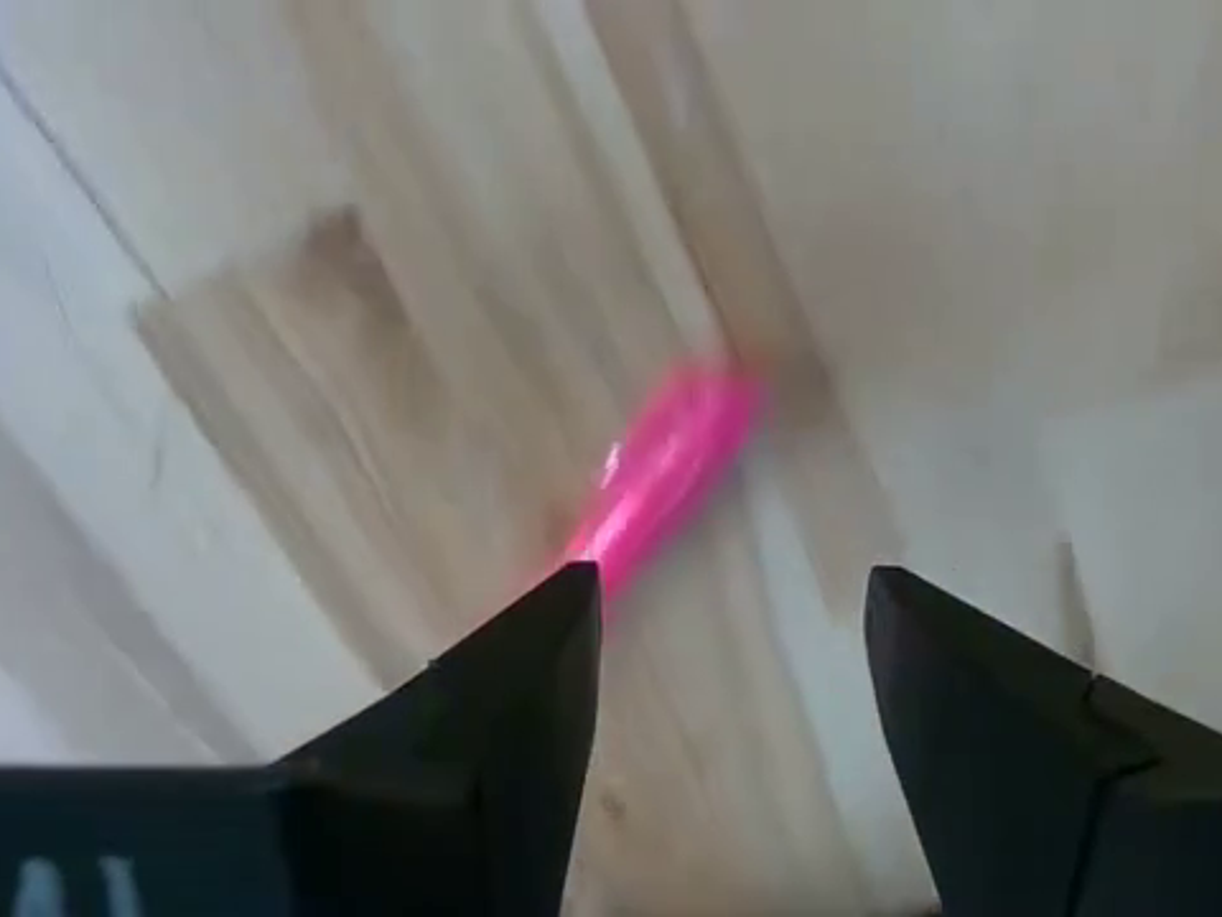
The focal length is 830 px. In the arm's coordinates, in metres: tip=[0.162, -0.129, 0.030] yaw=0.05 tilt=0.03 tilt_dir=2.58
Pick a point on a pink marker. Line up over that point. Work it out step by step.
Pink marker: at (663, 472)
Spot straight below the gripper: (737, 511)
Offset right in the picture ≈ -0.013 m
Offset up in the picture ≈ 0.008 m
Picture right, in the arm's axes = (cos(yaw), sin(yaw)) = (cos(0.05), sin(0.05)) = (0.999, 0.050)
Picture up, in the arm's axes = (-sin(yaw), cos(yaw)) = (-0.050, 0.999)
Move = offset right × picture right + offset up × picture up = -0.013 × (0.999, 0.050) + 0.008 × (-0.050, 0.999) = (-0.013, 0.007) m
Target = tip + move = (0.162, -0.129) + (-0.013, 0.007) = (0.149, -0.122) m
Length of the move = √((-0.013)² + 0.007²) = 0.015 m
Lined up to begin with (within 0.02 m)? 0.015 < 0.02, so yes
